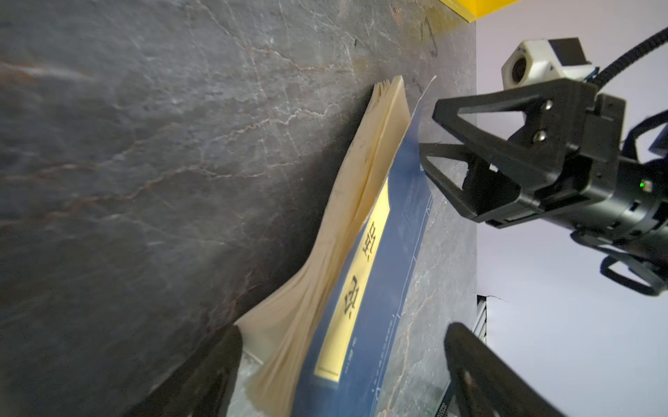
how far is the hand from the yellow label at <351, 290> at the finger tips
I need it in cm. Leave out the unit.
2.3
